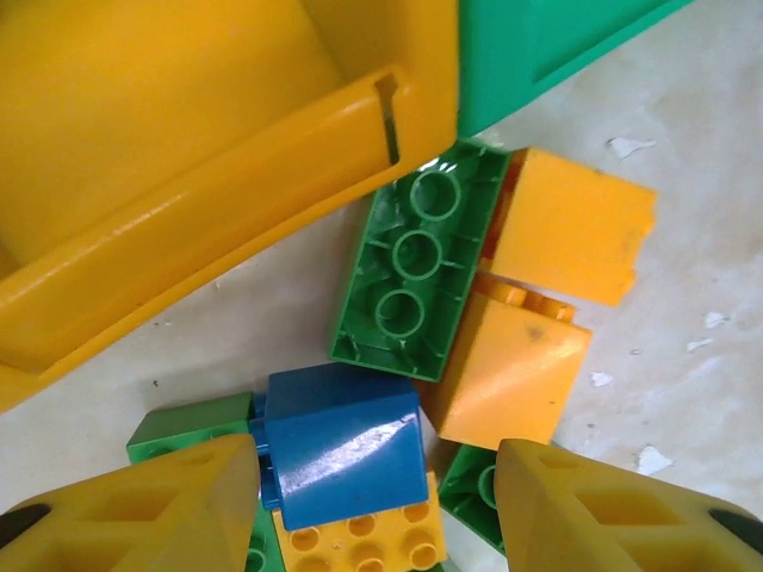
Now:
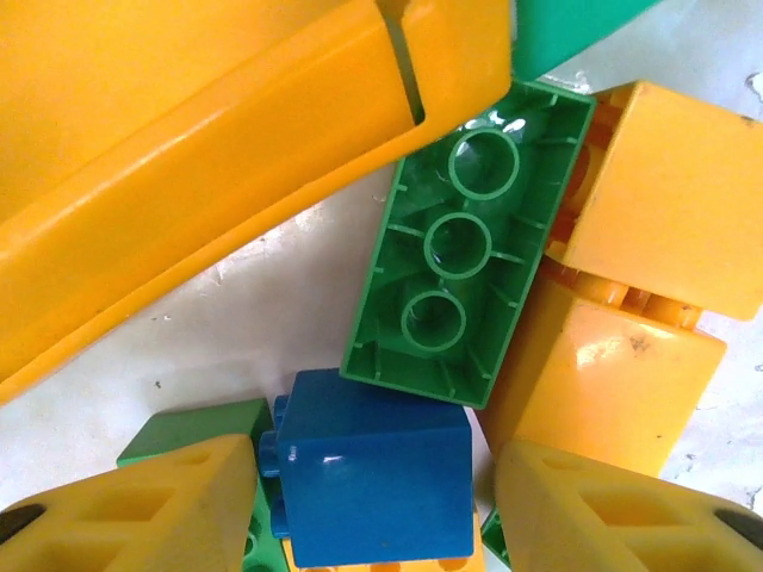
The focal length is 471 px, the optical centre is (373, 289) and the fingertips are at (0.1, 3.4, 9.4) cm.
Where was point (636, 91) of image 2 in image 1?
[528, 155]
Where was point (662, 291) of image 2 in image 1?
[549, 293]
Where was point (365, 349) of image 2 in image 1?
[345, 339]
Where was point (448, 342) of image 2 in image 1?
[411, 329]
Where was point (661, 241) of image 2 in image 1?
[549, 256]
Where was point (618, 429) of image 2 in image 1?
[524, 398]
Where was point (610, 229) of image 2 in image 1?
[518, 247]
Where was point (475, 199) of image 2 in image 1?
[429, 220]
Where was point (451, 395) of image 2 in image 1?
[414, 371]
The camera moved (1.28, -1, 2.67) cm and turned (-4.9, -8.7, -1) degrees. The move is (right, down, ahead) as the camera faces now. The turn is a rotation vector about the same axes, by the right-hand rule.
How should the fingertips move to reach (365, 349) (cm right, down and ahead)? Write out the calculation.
In image 1: (345, 339)
Lens distortion: small
Corrected for the turn = (345, 339) rotated by (4.9, 8.7, 1) degrees = (416, 299)
Parallax in x = 416 − 365 = 51 px
Pixels from centre = 416 − 373 = 43 px
Depth = (focal length × move right − pixels from centre × move ahead) ÷ parallax = (471 × 1.28 − 43 × 2.67) ÷ 51 = (602.88 − 114.81) ÷ 51 = 488.07 ÷ 51 = 9.6 cm
Right of the camera = (x − centre x) × depth ÷ focal length = (365 − 373) × 9.6 ÷ 471 = -0.2 cm
Down from the camera = (y − centre y) × depth ÷ focal length = (349 − 289) × 9.6 ÷ 471 = 1.2 cm
Offset = (right, down, depth) − fingertips = (-0.2, 1.2, 9.6) − (0.1, 3.4, 9.4) = (-0.3, -2.2, 0.2) cm
Would the fingertips close on that exact spot? no
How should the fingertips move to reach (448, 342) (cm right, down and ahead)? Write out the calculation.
In image 1: (411, 329)
Lens distortion: small
Corrected for the turn = (411, 329) rotated by (4.9, 8.7, 1) degrees = (484, 290)
Parallax in y = 290 − 342 = -52 px
Pixels from centre = 290 − 289 = 1 px
Depth = (focal length × move down − pixels from centre × move ahead) ÷ parallax = (471 × (-1) − 1 × 2.67) ÷ (-52) = (-471 − 2.67) ÷ (-52) = -473.67 ÷ (-52) = 9.1 cm
Right of the camera = (x − centre x) × depth ÷ focal length = (448 − 373) × 9.1 ÷ 471 = 1.4 cm
Down from the camera = (y − centre y) × depth ÷ focal length = (342 − 289) × 9.1 ÷ 471 = 1.0 cm
Offset = (right, down, depth) − fingertips = (1.4, 1.0, 9.1) − (0.1, 3.4, 9.4) = (1.3, -2.4, -0.3) cm
Would the fingertips close on that exact spot? no
